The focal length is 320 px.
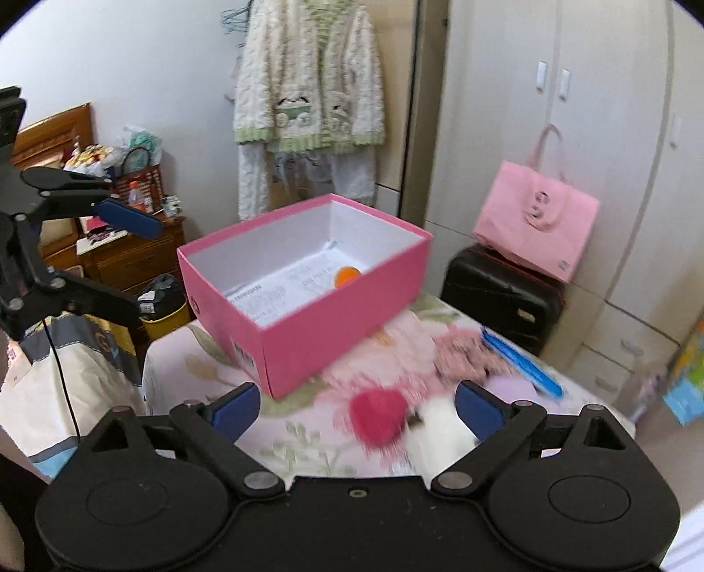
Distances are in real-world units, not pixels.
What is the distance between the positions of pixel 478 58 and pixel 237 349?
102.4 cm

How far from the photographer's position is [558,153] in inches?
28.67

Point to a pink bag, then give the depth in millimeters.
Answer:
(535,220), 775 millimeters

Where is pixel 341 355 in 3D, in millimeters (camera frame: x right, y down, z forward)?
(-19, 53, 399)

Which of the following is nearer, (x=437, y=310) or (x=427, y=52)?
(x=437, y=310)

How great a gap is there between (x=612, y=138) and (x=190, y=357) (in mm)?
1076

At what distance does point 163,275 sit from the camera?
112.3 centimetres

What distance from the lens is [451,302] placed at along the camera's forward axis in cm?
96.0

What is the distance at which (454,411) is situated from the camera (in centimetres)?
26.6

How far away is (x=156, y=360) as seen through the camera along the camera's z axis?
0.366 m

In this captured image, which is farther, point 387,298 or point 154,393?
point 387,298

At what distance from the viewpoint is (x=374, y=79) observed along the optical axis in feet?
3.127

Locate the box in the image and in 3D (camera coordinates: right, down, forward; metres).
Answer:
(317, 328), at (-0.040, 0.016, 0.332)

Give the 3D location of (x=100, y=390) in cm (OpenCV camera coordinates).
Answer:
(-62.8, 19.1, 60.7)

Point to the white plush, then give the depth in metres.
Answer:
(440, 434), 0.258 metres

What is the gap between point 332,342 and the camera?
369mm

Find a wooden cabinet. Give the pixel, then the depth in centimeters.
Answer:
[128,255], 100.8 centimeters

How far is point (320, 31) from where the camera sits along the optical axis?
2.562 feet

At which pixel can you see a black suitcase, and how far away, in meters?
[497, 293], 0.842 meters

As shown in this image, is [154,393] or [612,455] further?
[154,393]

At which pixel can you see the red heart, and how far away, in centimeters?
(379, 416), 29.9 centimeters

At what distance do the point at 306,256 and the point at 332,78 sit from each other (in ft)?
2.569

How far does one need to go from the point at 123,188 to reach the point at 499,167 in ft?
4.566
